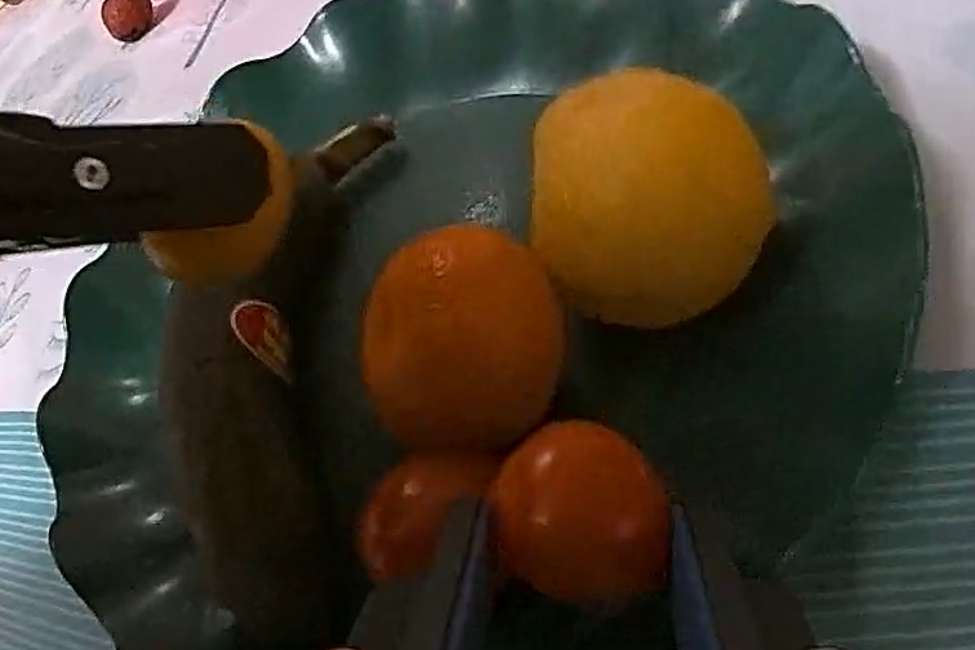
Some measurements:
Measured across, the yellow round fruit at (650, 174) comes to 4.7cm.
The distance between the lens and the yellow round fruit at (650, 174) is 14.4cm.
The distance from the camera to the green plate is 15.3cm.
